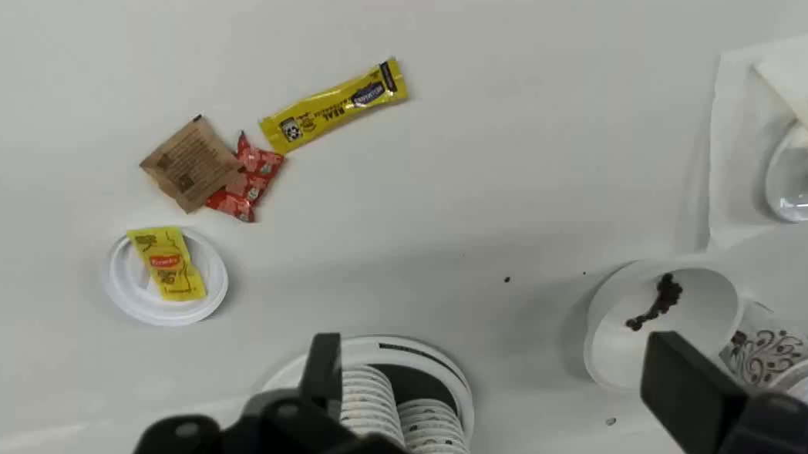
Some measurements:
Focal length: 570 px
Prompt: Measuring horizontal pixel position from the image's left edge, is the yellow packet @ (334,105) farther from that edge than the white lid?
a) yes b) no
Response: a

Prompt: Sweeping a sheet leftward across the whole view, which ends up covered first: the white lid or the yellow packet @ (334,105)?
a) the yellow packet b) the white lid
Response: a

